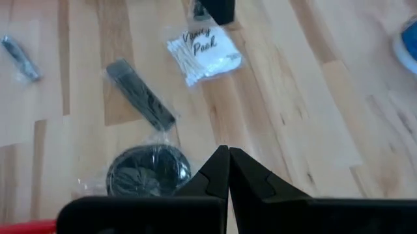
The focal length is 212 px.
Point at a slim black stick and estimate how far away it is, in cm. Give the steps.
Position in the image: (141, 96)
Edge pixels: (131, 103), (149, 88)
Span in pixels = sqrt((149 - 131)^2 + (103 - 88)^2) = 23 px
True span: about 3.1 cm
Depth = focal length * true span / span in pixels = 212 * 3.1 / 23 = 28.6 cm
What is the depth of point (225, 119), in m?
0.278
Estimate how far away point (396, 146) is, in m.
0.272
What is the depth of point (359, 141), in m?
0.273
